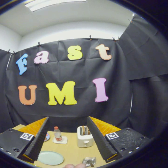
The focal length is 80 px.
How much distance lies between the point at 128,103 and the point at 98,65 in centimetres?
69.4

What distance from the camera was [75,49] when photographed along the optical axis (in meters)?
0.99

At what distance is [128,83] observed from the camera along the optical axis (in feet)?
2.86

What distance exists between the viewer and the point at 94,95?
0.84 meters

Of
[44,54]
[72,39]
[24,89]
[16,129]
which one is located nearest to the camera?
[16,129]

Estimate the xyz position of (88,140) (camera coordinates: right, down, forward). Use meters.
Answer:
(0.061, 0.436, 0.370)

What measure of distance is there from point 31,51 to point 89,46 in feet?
3.21

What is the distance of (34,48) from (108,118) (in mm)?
1696

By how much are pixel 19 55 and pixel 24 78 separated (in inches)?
24.72

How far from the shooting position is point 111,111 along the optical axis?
819 mm

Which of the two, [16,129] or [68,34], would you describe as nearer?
[16,129]

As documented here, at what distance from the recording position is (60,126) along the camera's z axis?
2.470 ft

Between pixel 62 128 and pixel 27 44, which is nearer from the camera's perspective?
pixel 62 128

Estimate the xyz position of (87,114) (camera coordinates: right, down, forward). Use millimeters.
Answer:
(53, 400, 799)

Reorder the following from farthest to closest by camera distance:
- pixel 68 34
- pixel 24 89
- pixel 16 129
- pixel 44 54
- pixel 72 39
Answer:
pixel 68 34
pixel 72 39
pixel 44 54
pixel 24 89
pixel 16 129

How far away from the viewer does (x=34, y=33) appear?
1221 mm

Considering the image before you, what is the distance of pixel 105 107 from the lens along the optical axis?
829mm

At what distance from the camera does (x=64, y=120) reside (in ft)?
2.53

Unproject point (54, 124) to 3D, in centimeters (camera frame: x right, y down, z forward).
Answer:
(-34.2, 57.8, 75.2)

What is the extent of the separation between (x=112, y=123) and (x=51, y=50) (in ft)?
4.81

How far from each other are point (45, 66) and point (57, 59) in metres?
0.19

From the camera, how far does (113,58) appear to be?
3.137ft

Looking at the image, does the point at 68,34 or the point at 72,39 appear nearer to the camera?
the point at 72,39
